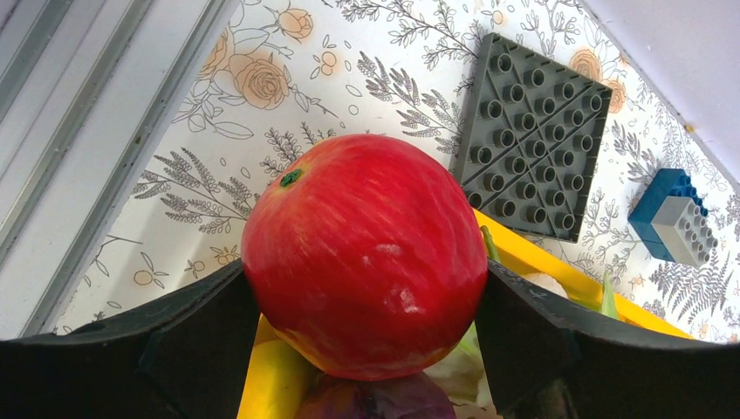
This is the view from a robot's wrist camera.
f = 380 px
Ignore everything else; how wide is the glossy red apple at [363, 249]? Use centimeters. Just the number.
7.4

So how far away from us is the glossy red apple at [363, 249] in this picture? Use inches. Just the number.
3.7

